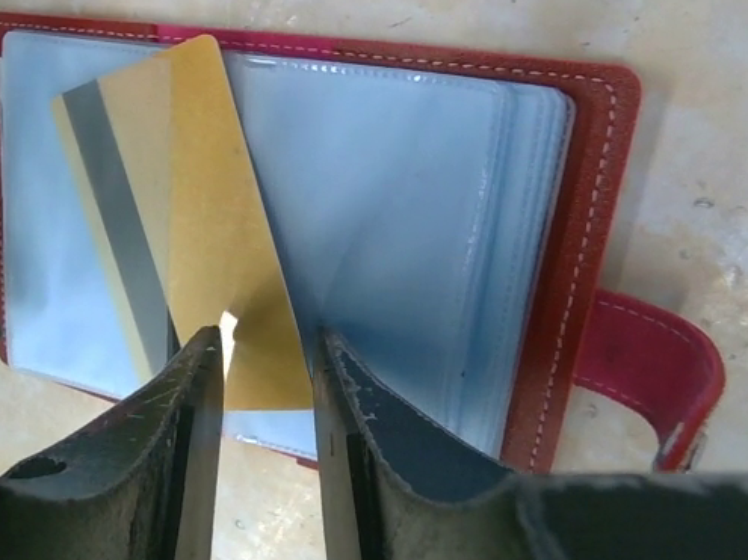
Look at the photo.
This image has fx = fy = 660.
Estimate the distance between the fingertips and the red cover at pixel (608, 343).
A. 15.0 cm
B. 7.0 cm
B
